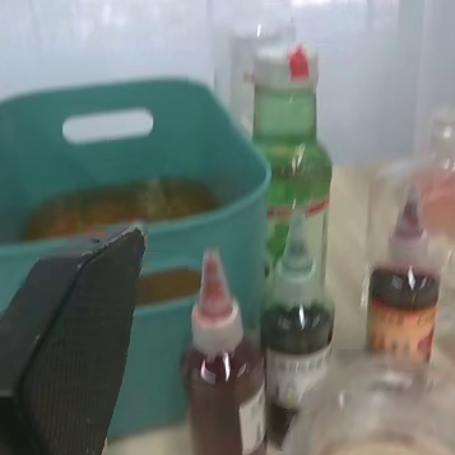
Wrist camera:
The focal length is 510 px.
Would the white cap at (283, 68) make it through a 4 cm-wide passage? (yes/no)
Yes
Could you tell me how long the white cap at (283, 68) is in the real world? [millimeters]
38 mm
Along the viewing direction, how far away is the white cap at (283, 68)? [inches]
11.7 in
